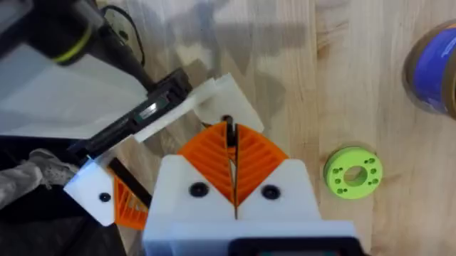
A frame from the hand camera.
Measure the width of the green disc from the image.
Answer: 0.090 m
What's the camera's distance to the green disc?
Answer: 0.416 m
